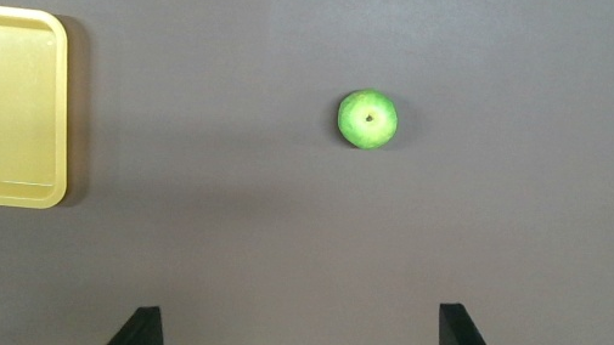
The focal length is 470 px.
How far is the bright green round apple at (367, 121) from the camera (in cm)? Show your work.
True size ~ 7.6 cm
Edge pixels: (367, 89), (367, 148)
Size in the image = 148 - 89 = 59 px
Distance from the camera = focal length * true size / size in the image = 470 * 7.6 / 59 = 60.5 cm
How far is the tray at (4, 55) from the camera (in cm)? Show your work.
True size ~ 26.2 cm
Edge pixels: (3, 7), (3, 204)
Size in the image = 204 - 7 = 197 px
Distance from the camera = focal length * true size / size in the image = 470 * 26.2 / 197 = 62.5 cm
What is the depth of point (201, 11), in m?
0.627
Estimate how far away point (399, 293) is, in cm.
70.5
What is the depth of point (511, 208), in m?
0.686
